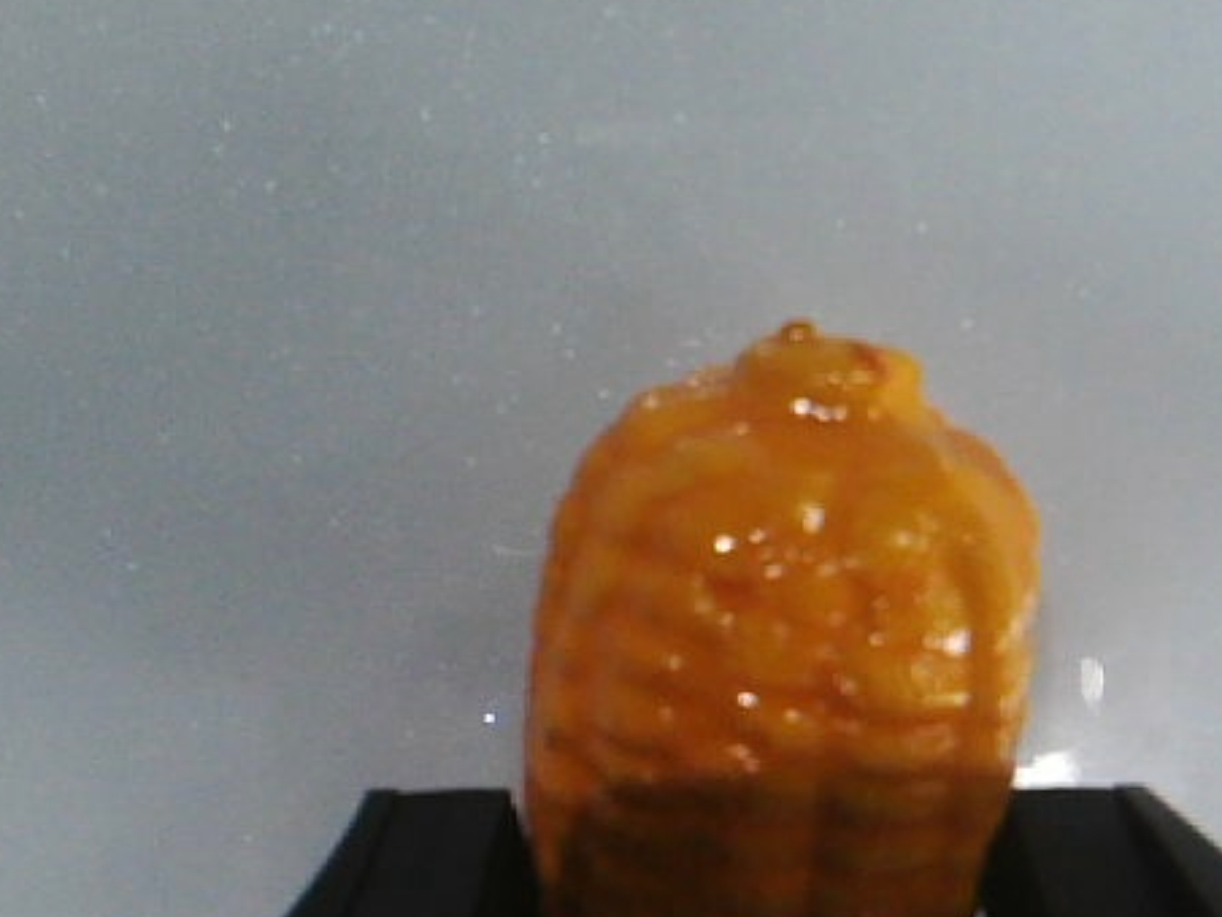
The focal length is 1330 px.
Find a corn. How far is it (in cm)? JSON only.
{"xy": [788, 591], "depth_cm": 9.5}
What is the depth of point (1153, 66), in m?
0.13
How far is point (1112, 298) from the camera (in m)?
0.13
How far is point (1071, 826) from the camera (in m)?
0.11
